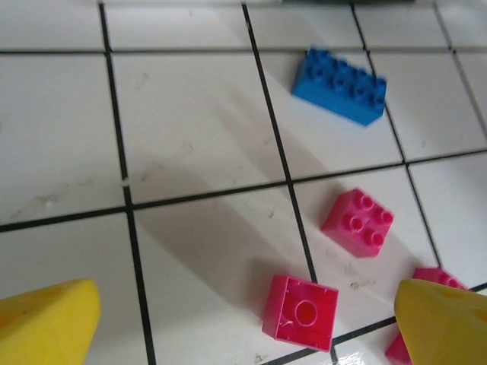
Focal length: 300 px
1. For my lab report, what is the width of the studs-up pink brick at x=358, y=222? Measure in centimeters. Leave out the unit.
3.7
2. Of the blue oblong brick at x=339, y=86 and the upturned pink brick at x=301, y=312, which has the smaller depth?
upturned pink brick
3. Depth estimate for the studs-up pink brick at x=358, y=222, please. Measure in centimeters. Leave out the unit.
18.0
